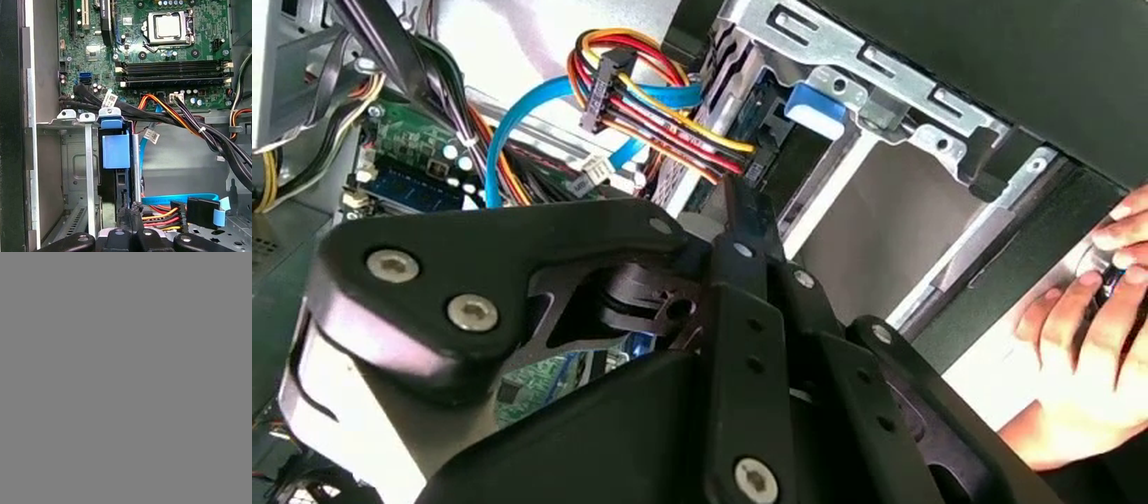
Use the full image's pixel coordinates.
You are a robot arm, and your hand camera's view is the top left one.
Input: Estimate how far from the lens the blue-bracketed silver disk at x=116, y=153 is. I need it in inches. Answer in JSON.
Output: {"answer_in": 6.8}
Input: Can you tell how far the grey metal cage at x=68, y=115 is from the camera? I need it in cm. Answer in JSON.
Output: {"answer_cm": 17.1}
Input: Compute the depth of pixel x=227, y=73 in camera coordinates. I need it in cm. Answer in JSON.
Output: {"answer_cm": 30.5}
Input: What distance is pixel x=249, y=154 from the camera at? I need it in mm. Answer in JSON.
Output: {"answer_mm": 260}
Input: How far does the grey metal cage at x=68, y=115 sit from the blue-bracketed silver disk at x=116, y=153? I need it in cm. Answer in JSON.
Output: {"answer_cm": 4.7}
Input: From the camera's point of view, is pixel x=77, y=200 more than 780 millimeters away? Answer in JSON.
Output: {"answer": false}
